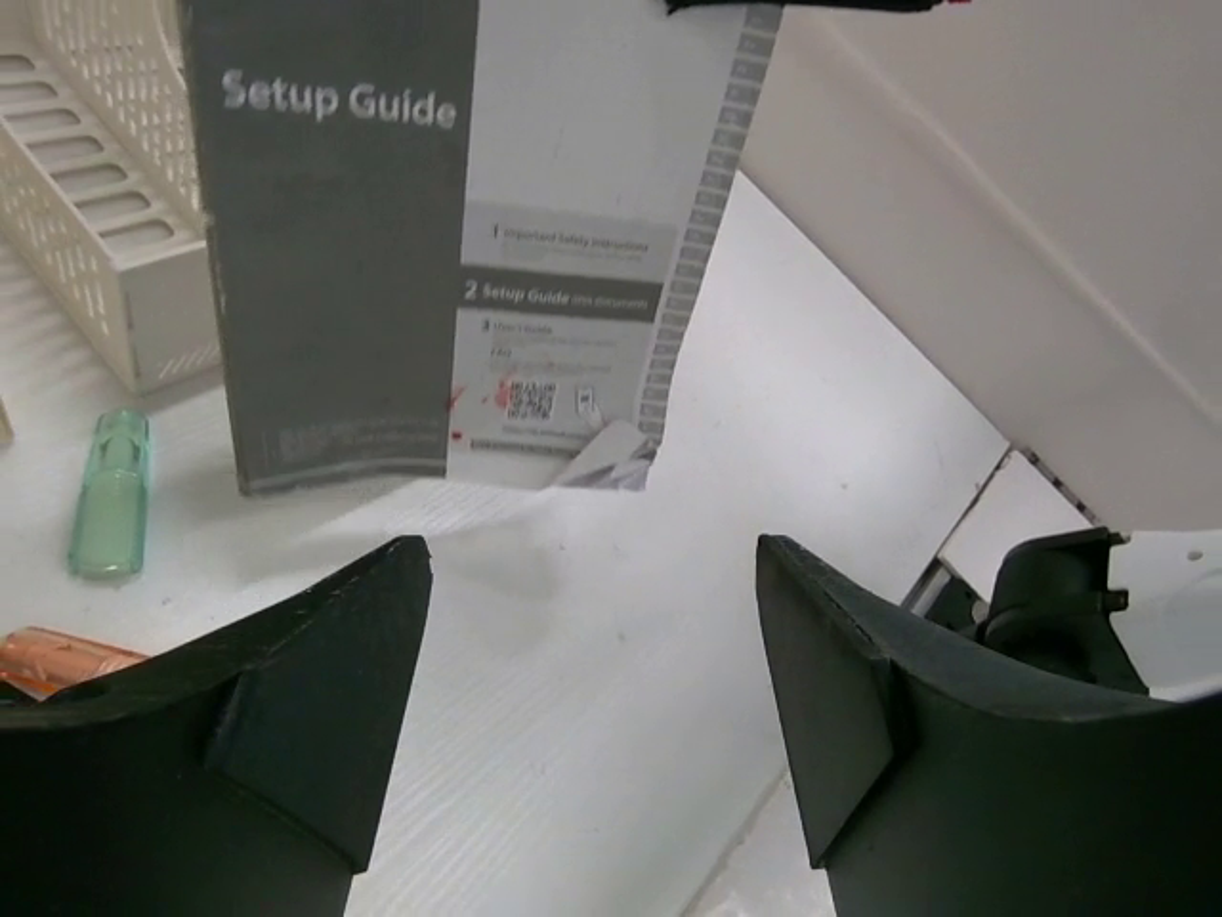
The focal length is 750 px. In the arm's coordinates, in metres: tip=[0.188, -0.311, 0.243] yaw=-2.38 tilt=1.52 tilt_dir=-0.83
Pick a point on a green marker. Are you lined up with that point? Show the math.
Green marker: at (109, 493)
Where the gripper would land if it went straight down: (385, 798)
Gap right in the image ≈ -0.143 m
Gap up in the image ≈ 0.111 m
Image right, in the arm's axes = (cos(yaw), sin(yaw)) = (cos(-2.38), sin(-2.38)) = (-0.724, -0.690)
Image up, in the arm's axes = (-sin(yaw), cos(yaw)) = (0.690, -0.724)
Move = gap right · image right + gap up · image up = -0.143 · (-0.724, -0.690) + 0.111 · (0.690, -0.724) = (0.180, 0.018) m
Target = tip + move = (0.188, -0.311) + (0.180, 0.018) = (0.368, -0.293) m
Length of the move = √(0.180² + 0.018²) = 0.181 m
Lined up (within 0.02 m)? 0.181 ≥ 0.02, so no
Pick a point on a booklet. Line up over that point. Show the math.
Booklet: at (459, 230)
Where the gripper would land if it went straight down: (385, 798)
Gap right in the image ≈ -0.031 m (measured in the arm's xy plane; from this camera angle, the point appears right of the landing spot)
Gap up in the image ≈ 0.149 m
Image right, in the arm's axes = (cos(yaw), sin(yaw)) = (cos(-2.38), sin(-2.38)) = (-0.724, -0.690)
Image up, in the arm's axes = (-sin(yaw), cos(yaw)) = (0.690, -0.724)
Move = gap right · image right + gap up · image up = -0.031 · (-0.724, -0.690) + 0.149 · (0.690, -0.724) = (0.125, -0.086) m
Target = tip + move = (0.188, -0.311) + (0.125, -0.086) = (0.313, -0.397) m
Length of the move = √(0.125² + (-0.086)²) = 0.152 m
Already lined up (within 0.02 m)? 0.152 ≥ 0.02, so no
